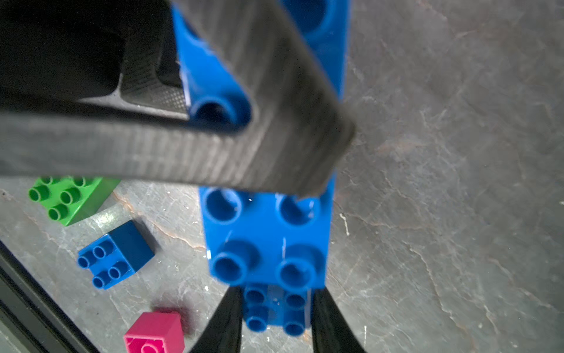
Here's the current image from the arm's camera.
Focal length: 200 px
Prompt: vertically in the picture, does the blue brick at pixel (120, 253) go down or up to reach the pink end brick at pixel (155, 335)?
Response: down

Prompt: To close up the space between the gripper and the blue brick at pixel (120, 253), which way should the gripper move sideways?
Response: left

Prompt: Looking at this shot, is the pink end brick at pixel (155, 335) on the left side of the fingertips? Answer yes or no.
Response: yes

